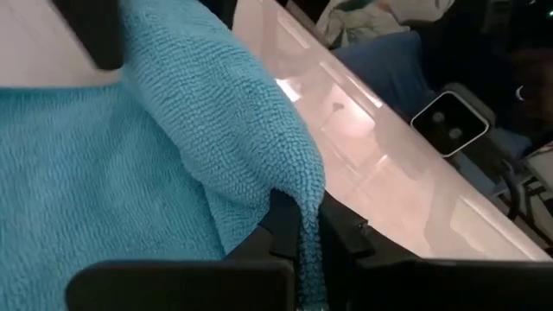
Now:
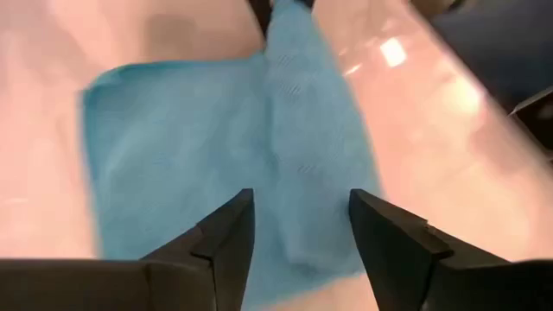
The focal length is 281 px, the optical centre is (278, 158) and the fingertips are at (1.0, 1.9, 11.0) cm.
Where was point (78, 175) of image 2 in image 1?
out of view
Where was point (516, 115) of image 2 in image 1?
[413, 123]
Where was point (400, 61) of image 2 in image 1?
[296, 99]
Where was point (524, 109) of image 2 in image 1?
[419, 117]
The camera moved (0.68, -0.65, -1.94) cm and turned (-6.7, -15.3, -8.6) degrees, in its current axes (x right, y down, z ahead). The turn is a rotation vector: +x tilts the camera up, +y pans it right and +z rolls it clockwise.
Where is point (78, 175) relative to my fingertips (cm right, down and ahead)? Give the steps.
Same point in image 1: out of view, so can't triangulate
Depth ≈ 13.7 cm
Right of the camera ≈ -9.9 cm
Down from the camera ≈ 0.9 cm
From the fingertips = (right, down, depth) − fingertips = (-9.9, 0.9, 13.7) − (1.0, 1.9, 11.0) = (-10.9, -1.0, 2.7) cm
Between the fingers? no
